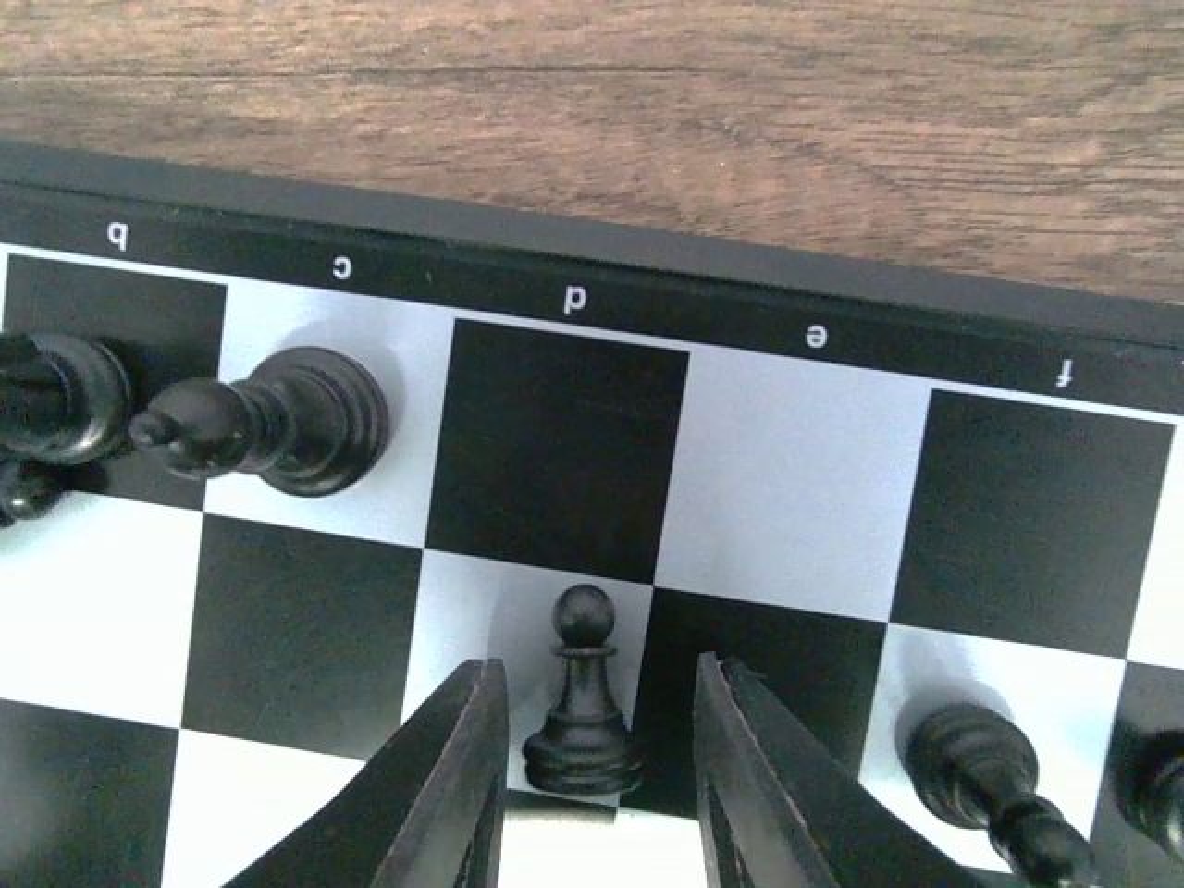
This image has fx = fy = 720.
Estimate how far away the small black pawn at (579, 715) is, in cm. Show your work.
True size ≈ 2.6 cm
Opposite edges: (569, 589), (586, 794)
Size in pixels = √((586 − 569)² + (794 − 589)²) = 206 px
Distance from the camera = focal length × true size / size in pixels = 720 × 2.6 / 206 = 9.1 cm
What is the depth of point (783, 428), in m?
0.10
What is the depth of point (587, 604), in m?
0.10
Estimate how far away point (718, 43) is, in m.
0.11
